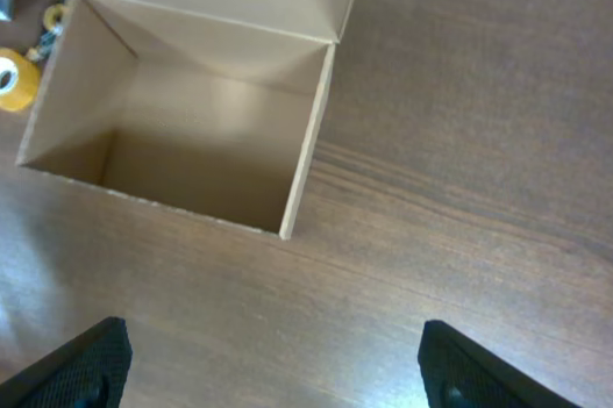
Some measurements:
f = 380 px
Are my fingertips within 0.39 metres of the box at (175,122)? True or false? True.
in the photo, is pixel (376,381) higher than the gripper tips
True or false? False.
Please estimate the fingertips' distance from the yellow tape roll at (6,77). 0.412 metres.
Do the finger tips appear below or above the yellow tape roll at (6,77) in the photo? Below.
